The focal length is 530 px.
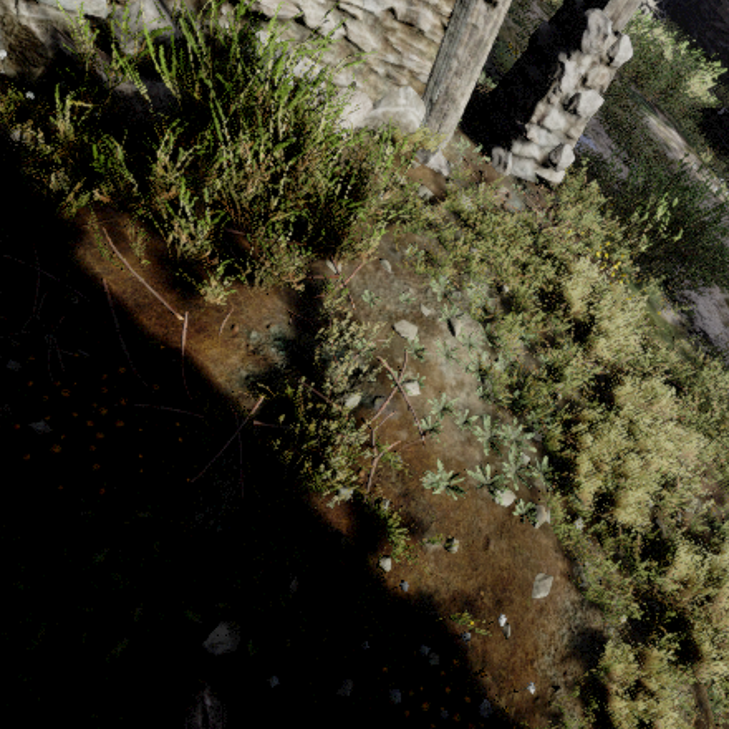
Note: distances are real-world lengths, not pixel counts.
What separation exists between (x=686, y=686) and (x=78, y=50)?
4.62 m

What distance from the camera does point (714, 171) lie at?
8305mm

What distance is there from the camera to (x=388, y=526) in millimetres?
2421

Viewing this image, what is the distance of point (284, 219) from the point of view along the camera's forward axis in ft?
9.78

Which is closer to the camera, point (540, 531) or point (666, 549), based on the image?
point (540, 531)

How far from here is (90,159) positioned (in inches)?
113

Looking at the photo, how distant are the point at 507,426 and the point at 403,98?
259 cm

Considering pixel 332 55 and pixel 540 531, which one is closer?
pixel 540 531

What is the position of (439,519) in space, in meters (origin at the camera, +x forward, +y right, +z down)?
(2.61, 0.38, 0.79)

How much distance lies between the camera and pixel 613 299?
4.35 meters

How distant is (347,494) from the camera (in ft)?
8.00

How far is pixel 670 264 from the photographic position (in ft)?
16.7

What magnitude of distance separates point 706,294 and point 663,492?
9.98 ft

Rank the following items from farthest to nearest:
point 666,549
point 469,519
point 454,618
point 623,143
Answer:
1. point 623,143
2. point 666,549
3. point 469,519
4. point 454,618

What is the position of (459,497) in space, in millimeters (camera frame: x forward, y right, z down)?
(2722, 504, 712)

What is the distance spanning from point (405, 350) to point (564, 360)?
1.29 metres

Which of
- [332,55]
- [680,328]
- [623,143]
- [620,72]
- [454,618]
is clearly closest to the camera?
[454,618]

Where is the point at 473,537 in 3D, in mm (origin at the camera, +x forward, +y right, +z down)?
(2624, 556, 894)

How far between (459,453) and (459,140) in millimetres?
3136

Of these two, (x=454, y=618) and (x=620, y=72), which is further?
(x=620, y=72)

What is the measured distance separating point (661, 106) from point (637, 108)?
94cm

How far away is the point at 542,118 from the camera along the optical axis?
4.65 meters

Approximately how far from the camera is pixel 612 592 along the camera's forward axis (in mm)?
2844
